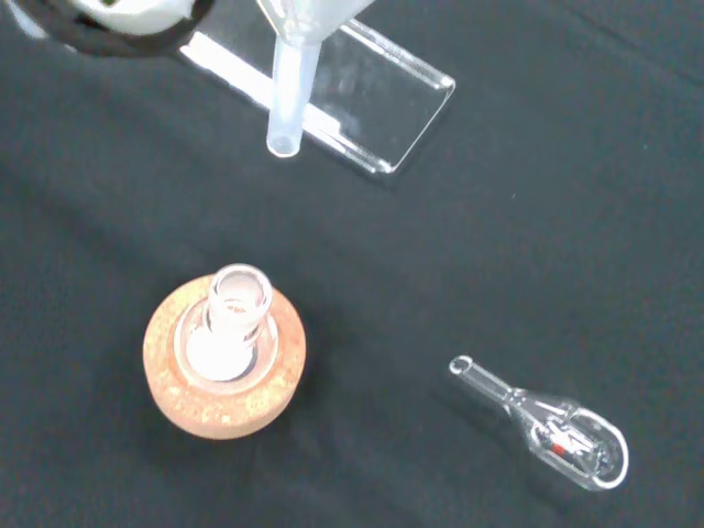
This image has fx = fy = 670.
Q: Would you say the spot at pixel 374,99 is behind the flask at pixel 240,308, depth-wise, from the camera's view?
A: yes
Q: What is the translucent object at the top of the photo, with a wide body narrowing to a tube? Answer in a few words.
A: A funnel.
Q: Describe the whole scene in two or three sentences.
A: Several pieces of lab equipment are set out on a dark cloth. A clear flask stands upright in a tan ring at the lower left, and another clear glass vessel lies on its side at the lower right. At the top are a translucent funnel and a clear rectangular piece, with part of a dark rounded object at the upper left edge.
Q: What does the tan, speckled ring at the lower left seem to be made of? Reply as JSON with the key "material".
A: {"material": "cork"}
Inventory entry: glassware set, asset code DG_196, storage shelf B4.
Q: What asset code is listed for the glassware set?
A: The asset code listed for the glassware set is DG_196.
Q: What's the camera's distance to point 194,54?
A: That's 449 mm.
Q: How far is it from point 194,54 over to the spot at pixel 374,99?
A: 124 mm
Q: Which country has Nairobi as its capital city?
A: Nairobi is the capital city of Kenya.
